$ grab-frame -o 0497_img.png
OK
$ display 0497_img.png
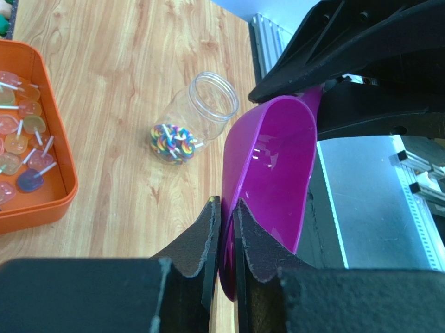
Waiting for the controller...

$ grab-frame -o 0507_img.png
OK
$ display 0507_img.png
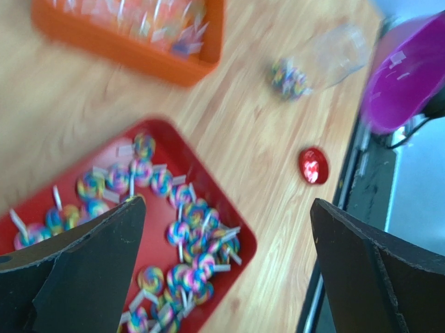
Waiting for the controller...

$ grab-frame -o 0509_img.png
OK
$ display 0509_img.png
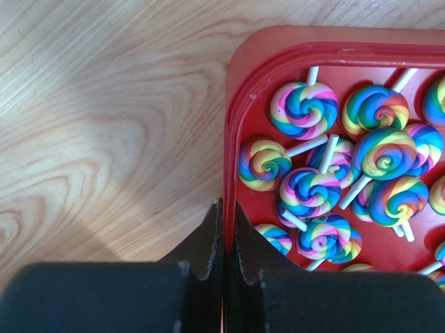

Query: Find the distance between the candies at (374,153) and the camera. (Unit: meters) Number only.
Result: 0.129
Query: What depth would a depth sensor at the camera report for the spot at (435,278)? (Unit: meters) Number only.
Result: 0.171
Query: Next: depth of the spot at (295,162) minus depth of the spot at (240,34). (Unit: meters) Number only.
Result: 0.023
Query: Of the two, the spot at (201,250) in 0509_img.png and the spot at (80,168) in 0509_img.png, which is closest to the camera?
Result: spot at (201,250) in 0509_img.png
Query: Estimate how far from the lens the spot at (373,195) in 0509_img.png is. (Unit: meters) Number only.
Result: 0.142
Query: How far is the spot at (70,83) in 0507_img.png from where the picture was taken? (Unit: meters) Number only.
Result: 0.303
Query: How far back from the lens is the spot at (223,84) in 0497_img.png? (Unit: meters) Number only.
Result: 0.374
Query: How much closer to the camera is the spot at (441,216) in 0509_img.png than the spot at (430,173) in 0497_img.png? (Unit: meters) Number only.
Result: 0.779
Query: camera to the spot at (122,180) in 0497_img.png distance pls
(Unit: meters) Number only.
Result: 0.376
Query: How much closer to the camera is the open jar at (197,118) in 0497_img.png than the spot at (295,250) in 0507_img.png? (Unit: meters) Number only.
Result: 0.071
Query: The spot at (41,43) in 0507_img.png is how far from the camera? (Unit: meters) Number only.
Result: 0.295
